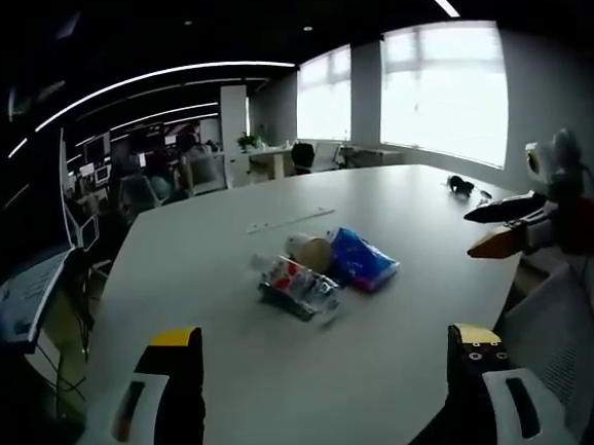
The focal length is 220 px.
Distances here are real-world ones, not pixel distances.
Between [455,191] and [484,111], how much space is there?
5.122ft

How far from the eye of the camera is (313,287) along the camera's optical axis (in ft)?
1.034

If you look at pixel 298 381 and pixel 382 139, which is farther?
pixel 382 139

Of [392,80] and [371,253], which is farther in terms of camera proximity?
[392,80]

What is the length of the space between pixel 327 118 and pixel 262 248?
384.8 cm

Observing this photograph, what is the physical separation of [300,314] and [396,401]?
0.192 metres

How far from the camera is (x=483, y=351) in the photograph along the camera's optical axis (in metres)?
0.055

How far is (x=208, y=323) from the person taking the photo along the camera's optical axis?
0.991 feet

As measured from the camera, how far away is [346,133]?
342.0 cm

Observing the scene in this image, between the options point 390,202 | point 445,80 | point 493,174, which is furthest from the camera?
point 445,80

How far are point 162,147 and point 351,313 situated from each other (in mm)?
3467

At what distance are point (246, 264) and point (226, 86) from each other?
588.5cm

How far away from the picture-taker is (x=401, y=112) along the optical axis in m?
2.407

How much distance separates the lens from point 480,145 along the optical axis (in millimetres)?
1596

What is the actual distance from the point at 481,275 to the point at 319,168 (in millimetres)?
2511

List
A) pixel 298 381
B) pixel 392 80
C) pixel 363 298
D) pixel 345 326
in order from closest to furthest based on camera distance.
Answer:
1. pixel 298 381
2. pixel 345 326
3. pixel 363 298
4. pixel 392 80

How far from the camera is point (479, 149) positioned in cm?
162.4

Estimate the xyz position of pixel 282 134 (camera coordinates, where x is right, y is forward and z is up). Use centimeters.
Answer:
(-40.2, 511.5, 220.4)

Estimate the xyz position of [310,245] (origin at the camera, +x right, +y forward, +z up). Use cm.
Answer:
(2.3, 36.2, -3.8)

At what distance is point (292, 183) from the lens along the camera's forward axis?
1.117m

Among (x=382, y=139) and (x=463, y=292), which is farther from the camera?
(x=382, y=139)

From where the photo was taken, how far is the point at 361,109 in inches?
116.28

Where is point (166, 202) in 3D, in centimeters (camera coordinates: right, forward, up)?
(-133.8, 194.1, 22.0)
